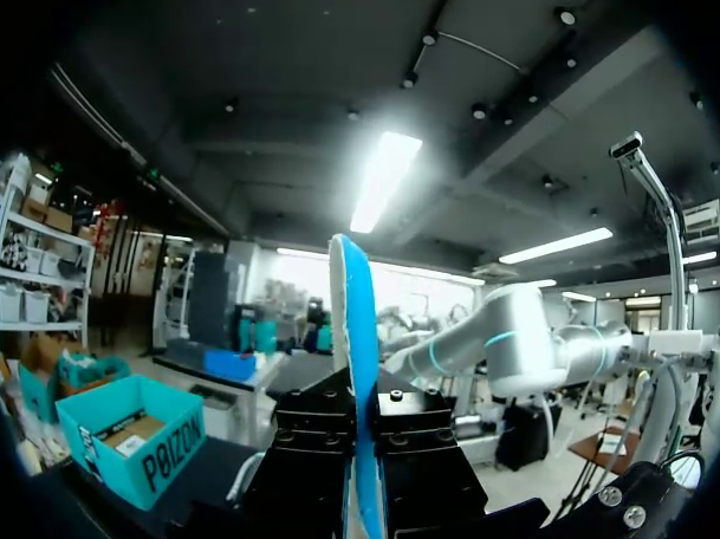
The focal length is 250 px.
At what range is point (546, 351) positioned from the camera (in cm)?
29.7

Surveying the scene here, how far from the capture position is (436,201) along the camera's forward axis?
316.6 cm

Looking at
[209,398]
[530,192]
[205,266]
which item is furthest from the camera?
[530,192]

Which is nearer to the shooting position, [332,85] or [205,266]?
[205,266]

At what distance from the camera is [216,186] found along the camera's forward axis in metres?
3.635

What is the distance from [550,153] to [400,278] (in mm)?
3879

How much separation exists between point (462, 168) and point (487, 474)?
3.093 metres

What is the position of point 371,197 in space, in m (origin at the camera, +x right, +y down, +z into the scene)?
(0.125, -0.765, 2.597)

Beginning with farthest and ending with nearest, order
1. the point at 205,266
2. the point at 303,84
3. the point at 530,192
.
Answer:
the point at 530,192
the point at 303,84
the point at 205,266

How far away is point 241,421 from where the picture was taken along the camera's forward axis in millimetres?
1333

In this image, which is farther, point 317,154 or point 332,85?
point 317,154

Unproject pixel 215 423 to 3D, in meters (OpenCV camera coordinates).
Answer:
(-0.969, 1.011, 1.221)

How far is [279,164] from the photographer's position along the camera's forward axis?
10.645 ft

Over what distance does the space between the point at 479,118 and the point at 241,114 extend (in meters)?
2.625

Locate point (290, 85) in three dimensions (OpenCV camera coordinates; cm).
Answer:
(-70.0, -184.9, 193.4)

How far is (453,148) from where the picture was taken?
247.8 cm

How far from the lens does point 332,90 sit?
198.6 centimetres

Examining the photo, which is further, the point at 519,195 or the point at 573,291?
the point at 573,291

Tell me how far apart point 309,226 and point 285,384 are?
13.717ft

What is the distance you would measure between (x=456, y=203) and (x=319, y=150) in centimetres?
210.6

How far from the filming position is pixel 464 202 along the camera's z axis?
3.354 meters

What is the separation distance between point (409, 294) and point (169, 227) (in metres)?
5.318

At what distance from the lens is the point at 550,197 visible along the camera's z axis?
9.099 feet
